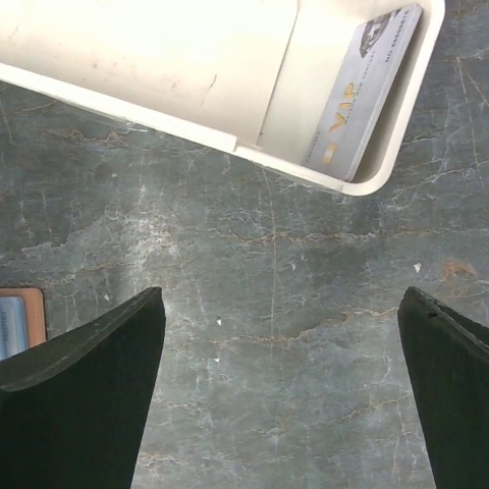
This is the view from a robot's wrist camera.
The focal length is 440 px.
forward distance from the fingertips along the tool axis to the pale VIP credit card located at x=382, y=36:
13.5 centimetres
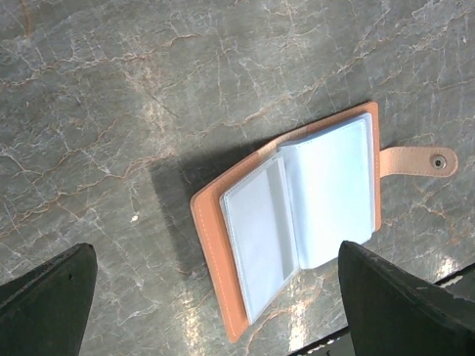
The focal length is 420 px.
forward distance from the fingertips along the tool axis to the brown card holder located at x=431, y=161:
12.3 centimetres
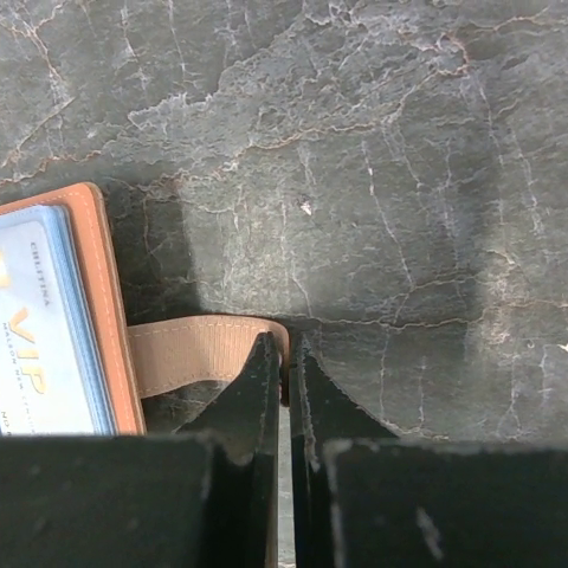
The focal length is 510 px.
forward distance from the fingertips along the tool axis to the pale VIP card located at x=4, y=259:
1.8 centimetres
